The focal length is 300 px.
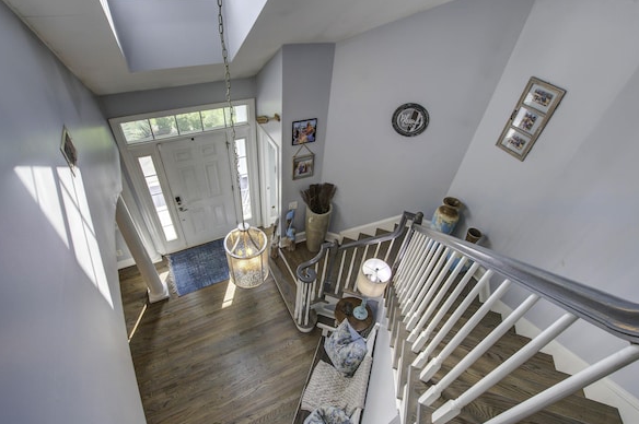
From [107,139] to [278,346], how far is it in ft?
10.3

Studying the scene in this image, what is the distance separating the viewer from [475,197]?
11.3 ft

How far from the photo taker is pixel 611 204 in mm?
2147

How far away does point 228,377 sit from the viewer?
11.0 feet

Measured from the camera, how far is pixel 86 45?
82.8 inches

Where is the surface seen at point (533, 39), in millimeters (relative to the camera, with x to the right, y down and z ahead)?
(1899, -1536, 2701)

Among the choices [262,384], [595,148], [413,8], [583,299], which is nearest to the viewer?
[583,299]

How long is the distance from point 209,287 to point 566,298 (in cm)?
431

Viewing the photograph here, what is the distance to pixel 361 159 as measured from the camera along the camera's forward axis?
398 cm

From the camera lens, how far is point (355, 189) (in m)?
4.25

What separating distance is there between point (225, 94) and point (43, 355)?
3546 millimetres

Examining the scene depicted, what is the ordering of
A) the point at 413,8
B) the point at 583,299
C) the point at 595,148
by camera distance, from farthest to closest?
the point at 413,8, the point at 595,148, the point at 583,299

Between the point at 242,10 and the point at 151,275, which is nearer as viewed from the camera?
the point at 242,10

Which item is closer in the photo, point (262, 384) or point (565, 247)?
point (565, 247)

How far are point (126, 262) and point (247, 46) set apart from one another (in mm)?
3839

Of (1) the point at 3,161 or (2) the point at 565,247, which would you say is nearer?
(1) the point at 3,161

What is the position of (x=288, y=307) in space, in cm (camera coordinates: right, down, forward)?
(-44, 131, 406)

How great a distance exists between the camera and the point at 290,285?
4.32 metres

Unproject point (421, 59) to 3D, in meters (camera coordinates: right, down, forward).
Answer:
(1.09, -1.64, 3.21)

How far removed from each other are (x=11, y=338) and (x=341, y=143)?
353cm

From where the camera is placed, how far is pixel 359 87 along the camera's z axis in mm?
3472

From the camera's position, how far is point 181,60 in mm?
2756

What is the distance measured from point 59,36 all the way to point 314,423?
366cm
